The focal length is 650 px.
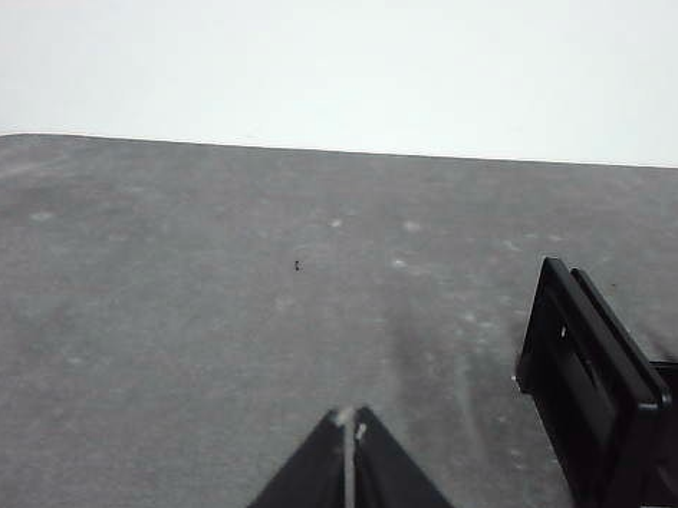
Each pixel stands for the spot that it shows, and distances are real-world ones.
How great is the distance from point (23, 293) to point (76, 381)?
11.1 cm

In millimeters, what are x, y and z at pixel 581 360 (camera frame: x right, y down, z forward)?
(108, 48, 290)

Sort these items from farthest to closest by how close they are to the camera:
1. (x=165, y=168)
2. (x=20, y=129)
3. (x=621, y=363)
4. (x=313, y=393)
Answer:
(x=20, y=129)
(x=165, y=168)
(x=313, y=393)
(x=621, y=363)

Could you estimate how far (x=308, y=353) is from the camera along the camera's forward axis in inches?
14.99

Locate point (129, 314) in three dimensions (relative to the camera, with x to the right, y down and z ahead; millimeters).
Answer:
(-131, 38, 411)

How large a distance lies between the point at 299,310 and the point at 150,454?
0.15 metres

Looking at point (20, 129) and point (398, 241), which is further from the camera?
point (20, 129)

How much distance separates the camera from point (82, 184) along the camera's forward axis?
0.61 metres

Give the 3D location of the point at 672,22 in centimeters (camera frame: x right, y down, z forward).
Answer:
(34.3, -23.8, 67.5)

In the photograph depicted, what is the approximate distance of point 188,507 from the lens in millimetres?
276

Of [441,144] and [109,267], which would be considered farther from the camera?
[441,144]

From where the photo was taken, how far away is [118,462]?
11.72 inches

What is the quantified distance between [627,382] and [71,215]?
1.479 ft

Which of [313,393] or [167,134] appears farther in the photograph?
[167,134]

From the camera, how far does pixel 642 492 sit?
24.7 centimetres

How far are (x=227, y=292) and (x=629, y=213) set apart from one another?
39.4 cm

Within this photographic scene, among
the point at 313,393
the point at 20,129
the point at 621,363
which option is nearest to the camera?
the point at 621,363

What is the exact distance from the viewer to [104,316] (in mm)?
407

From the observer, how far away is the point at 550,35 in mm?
680

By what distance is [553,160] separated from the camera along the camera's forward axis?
2.433 ft

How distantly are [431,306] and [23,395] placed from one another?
0.25 m

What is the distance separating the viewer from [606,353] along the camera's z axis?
25.7cm

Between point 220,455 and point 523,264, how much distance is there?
294 mm
